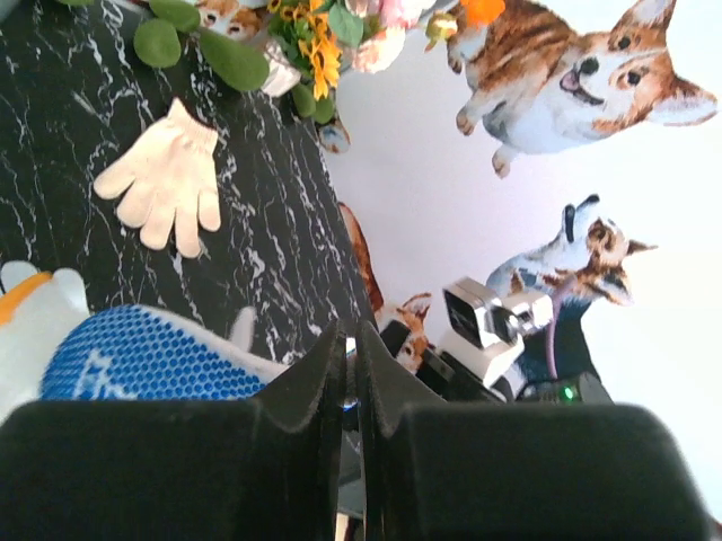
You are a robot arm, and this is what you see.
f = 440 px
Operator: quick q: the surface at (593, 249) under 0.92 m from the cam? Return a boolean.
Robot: true
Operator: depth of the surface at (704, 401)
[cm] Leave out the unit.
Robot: 62.1
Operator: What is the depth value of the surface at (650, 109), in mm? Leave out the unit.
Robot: 627
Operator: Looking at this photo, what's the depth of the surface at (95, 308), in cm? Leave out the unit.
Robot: 41.9
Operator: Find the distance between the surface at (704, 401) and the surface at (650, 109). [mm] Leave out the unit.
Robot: 424
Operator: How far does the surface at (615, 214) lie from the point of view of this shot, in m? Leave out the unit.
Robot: 0.662
